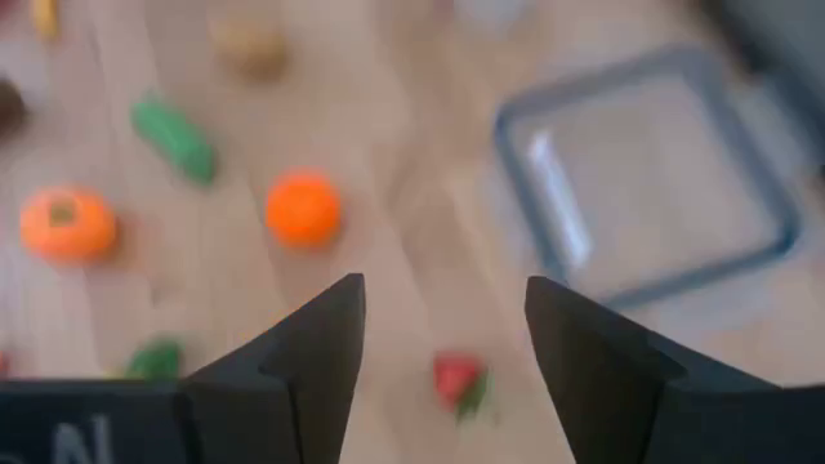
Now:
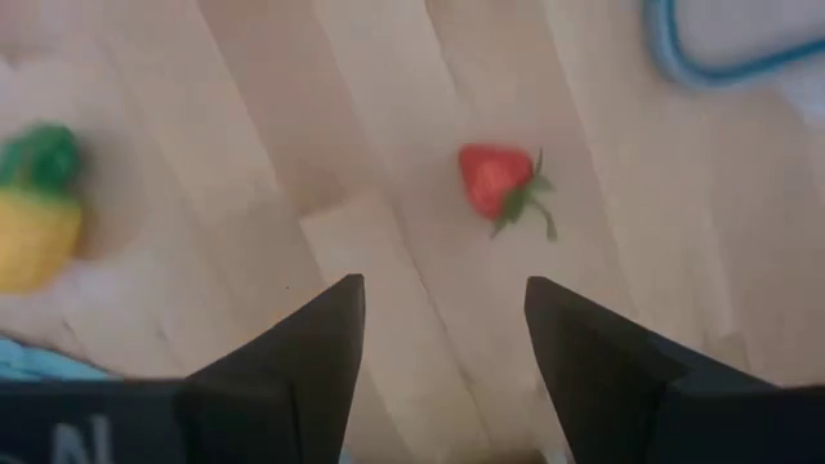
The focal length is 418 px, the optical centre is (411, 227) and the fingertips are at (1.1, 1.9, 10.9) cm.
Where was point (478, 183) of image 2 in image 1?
[443, 382]
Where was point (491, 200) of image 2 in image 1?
[451, 396]
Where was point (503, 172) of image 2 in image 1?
[458, 380]
